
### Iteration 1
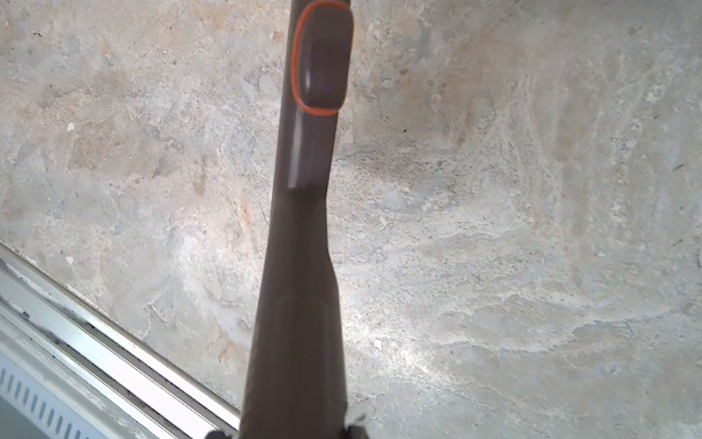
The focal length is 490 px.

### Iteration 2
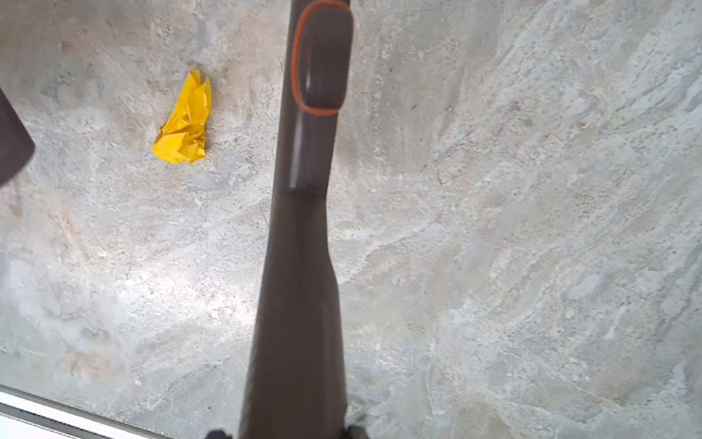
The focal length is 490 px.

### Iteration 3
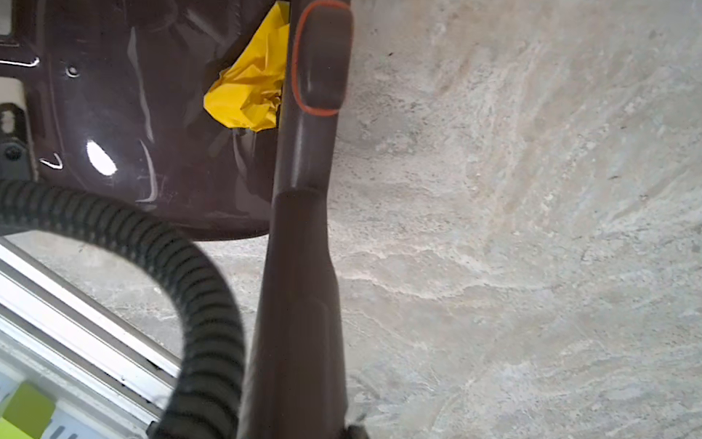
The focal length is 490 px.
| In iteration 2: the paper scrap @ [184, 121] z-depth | 323 mm |
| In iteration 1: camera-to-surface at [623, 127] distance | 302 mm |
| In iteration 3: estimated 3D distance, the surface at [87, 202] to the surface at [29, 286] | 262 mm |
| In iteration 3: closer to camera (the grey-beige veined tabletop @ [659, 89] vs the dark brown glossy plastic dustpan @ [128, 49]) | The dark brown glossy plastic dustpan |
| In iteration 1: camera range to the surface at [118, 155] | 381 mm |
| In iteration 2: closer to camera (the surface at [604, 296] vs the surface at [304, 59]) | The surface at [304, 59] |
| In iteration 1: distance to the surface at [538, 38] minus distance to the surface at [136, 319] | -92 mm |
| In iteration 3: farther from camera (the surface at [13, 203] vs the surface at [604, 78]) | The surface at [604, 78] |
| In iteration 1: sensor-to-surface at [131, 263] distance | 391 mm |
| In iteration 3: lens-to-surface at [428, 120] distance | 278 mm |
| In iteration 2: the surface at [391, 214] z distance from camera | 351 mm |
